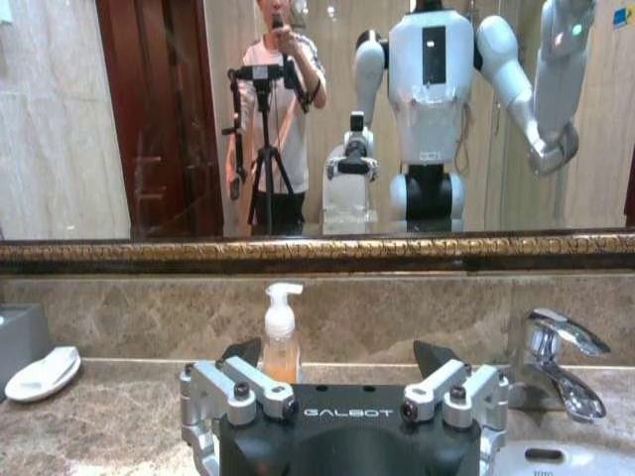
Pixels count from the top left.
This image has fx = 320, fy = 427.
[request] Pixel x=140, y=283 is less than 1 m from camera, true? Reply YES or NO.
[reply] YES
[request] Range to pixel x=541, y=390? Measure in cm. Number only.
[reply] 44.5
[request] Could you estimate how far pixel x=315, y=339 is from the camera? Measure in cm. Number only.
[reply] 56.2
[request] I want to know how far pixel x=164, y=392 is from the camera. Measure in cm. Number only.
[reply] 52.1
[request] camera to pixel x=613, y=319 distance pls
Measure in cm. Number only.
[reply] 50.8
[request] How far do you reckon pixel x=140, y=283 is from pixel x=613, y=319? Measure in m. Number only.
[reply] 0.790
